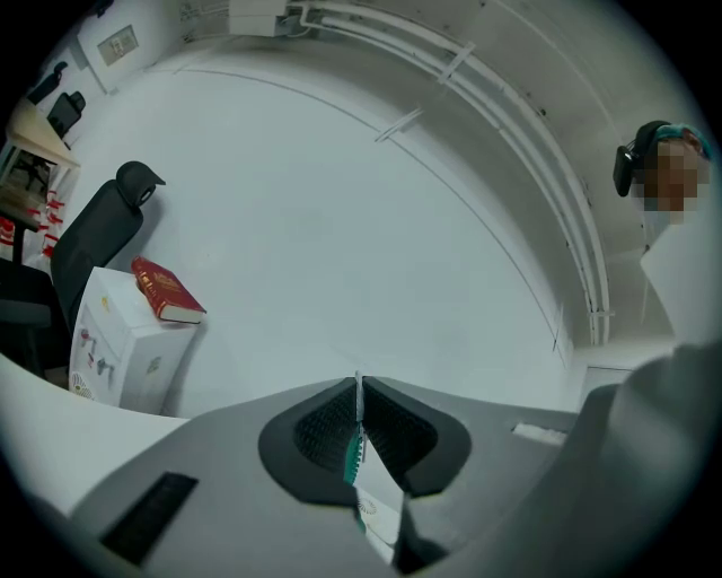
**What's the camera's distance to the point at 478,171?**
Maybe 112.0 centimetres.

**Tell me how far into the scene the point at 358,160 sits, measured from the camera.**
Roughly 75.3 centimetres.

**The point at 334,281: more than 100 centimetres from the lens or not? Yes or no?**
No.

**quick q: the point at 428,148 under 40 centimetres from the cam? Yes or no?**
No.

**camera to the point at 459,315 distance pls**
About 80.2 centimetres from the camera.

